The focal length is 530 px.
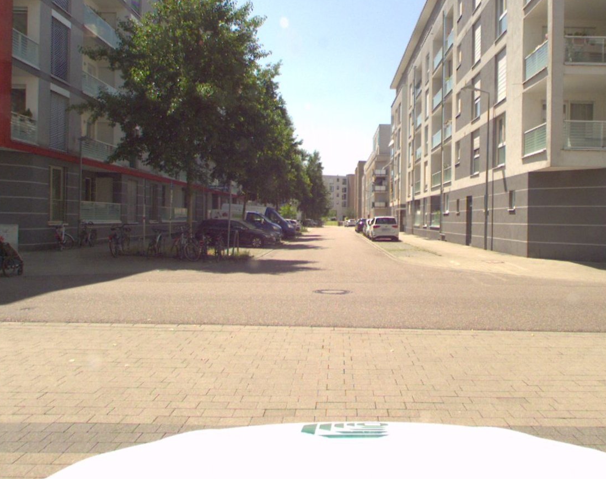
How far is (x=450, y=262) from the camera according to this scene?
57.7ft

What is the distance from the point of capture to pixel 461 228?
29264mm

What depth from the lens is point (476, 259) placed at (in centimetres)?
1864

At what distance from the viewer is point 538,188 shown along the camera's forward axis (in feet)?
61.5

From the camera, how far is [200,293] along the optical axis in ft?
32.9

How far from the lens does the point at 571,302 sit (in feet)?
30.5

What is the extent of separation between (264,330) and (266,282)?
5.01 metres

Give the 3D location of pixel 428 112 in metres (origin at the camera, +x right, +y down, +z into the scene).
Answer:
(10.11, -9.96, 41.66)

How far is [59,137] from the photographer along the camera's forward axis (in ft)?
72.1

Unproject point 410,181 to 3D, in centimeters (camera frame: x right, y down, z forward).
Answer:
(1075, -565, 5156)

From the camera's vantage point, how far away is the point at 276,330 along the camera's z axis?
7062 millimetres

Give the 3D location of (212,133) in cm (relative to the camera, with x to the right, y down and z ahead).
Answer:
(-321, -382, 1968)

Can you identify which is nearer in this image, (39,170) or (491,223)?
(39,170)

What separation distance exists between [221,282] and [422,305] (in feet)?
17.0

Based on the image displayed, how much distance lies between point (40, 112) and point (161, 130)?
4.67 metres

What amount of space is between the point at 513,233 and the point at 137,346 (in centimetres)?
1778

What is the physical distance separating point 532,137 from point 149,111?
14.2 metres

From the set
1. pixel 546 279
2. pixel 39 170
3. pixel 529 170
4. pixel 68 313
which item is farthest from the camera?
pixel 39 170

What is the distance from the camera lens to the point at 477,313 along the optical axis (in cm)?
823

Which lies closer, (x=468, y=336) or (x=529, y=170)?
(x=468, y=336)

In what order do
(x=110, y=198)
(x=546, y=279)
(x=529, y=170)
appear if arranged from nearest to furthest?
(x=546, y=279) < (x=529, y=170) < (x=110, y=198)

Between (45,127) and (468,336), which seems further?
(45,127)

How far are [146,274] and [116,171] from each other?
1511cm
